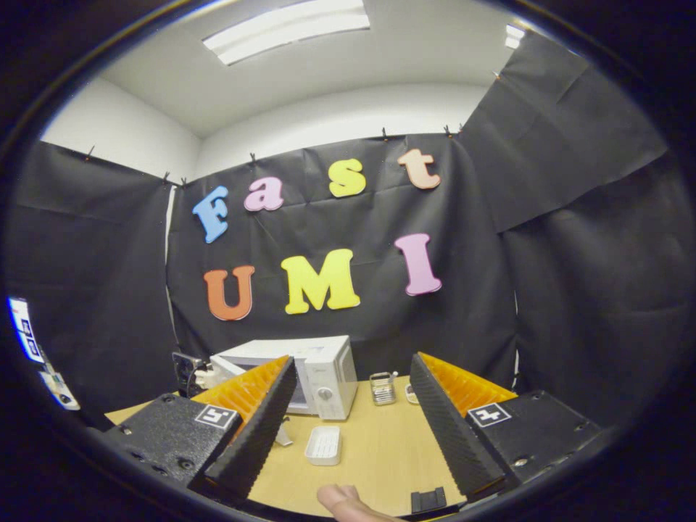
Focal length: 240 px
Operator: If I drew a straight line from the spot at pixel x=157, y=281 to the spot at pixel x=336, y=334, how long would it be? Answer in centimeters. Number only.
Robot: 109.7
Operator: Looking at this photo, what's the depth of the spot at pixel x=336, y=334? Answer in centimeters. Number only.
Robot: 105.1
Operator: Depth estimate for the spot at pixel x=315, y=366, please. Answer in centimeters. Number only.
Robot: 56.2
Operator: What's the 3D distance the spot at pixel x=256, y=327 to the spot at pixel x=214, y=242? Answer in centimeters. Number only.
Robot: 60.1
